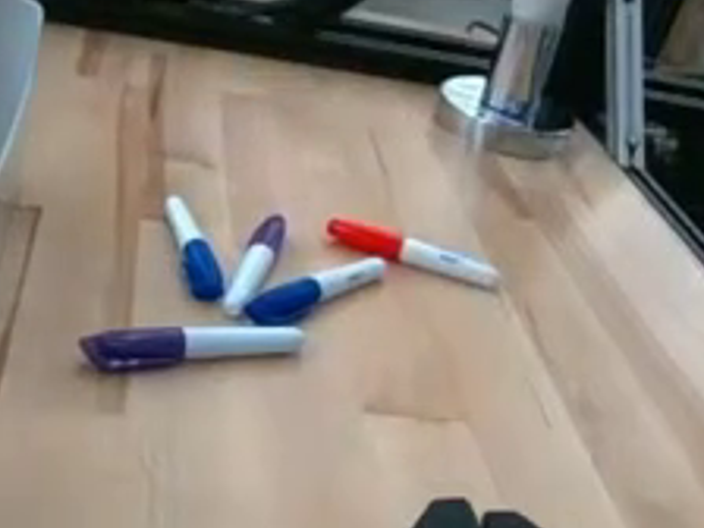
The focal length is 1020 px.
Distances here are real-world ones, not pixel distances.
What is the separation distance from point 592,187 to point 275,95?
9.31 inches

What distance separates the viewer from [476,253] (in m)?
0.59

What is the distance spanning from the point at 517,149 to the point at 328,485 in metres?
0.44

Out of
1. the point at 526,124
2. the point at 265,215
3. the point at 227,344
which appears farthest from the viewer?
the point at 526,124

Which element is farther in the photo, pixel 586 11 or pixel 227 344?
pixel 586 11

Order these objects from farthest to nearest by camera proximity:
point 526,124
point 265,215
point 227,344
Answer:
point 526,124 > point 265,215 > point 227,344

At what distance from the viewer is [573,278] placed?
58.4 cm

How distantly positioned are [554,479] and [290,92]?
43.5cm

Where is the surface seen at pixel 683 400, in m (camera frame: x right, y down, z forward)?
(0.162, 0.067, 0.485)

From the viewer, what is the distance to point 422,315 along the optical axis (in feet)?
1.66

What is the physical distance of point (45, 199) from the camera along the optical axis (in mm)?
534

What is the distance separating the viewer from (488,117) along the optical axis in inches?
30.09

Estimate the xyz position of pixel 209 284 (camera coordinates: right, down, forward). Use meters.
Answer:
(-0.065, 0.010, 0.472)

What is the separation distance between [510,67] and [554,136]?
6.5 cm

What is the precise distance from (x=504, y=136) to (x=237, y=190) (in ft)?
0.80

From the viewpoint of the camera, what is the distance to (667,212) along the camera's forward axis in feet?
2.34

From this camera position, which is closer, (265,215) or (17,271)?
(17,271)

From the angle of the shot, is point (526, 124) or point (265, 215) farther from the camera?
point (526, 124)

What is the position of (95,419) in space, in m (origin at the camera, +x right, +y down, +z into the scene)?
(-0.095, 0.058, 0.380)

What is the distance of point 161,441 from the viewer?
37.6 centimetres

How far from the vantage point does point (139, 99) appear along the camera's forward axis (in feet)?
2.25

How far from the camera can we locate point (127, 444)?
0.37m

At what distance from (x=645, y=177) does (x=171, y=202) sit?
39.0 centimetres
